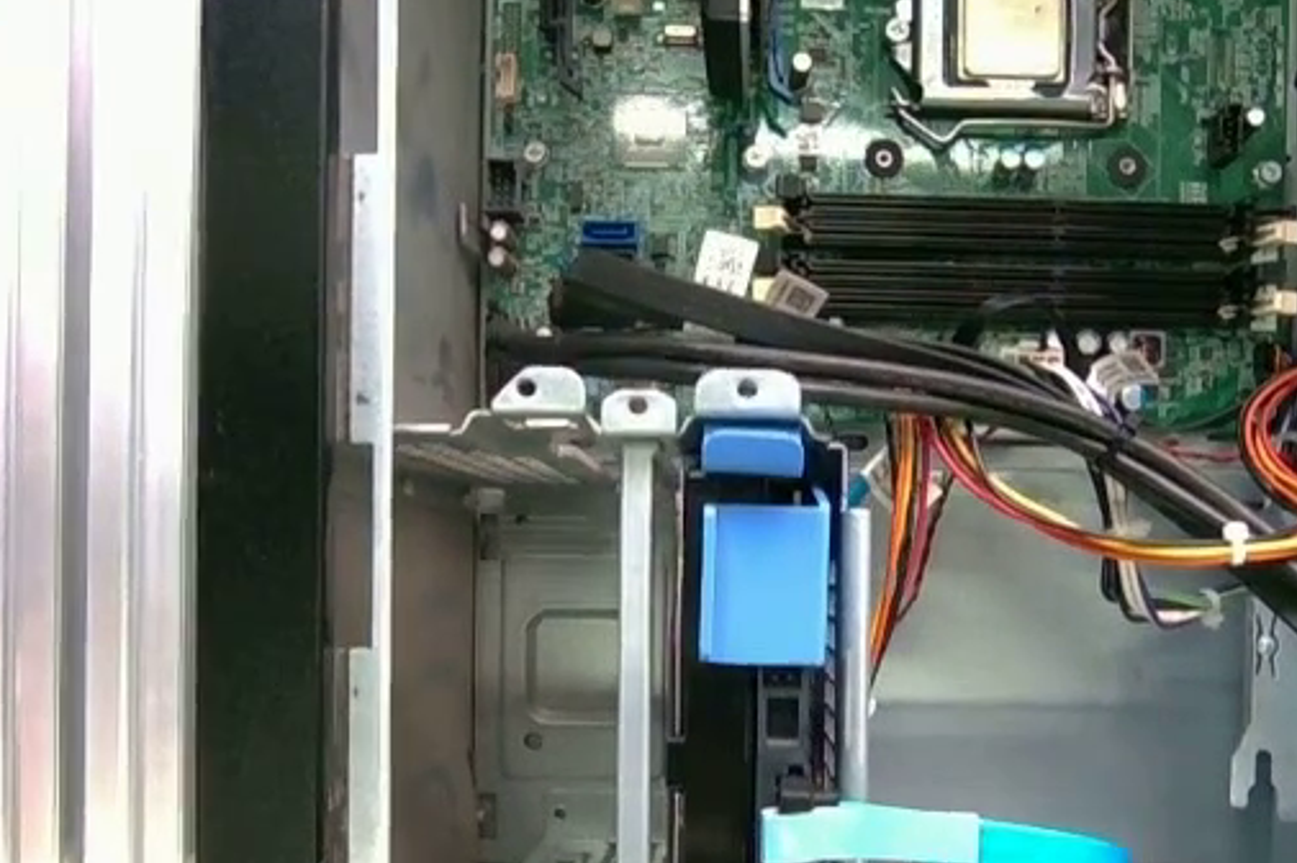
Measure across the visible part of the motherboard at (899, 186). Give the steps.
Actual size ≈ 24.0 cm
Edge pixels: (489, 186), (1282, 186)
Apparent size = 1282 - 489 = 793 px
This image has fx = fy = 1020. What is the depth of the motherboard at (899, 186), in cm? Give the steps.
Depth = focal length × actual size / apparent size = 1020 × 24.0 / 793 = 30.9 cm
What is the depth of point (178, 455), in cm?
32.2
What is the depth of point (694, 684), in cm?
17.1
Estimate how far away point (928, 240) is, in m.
0.300
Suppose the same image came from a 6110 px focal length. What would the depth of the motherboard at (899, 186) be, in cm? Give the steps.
Depth = focal length × actual size / apparent size = 6110 × 24.0 / 793 = 184.9 cm
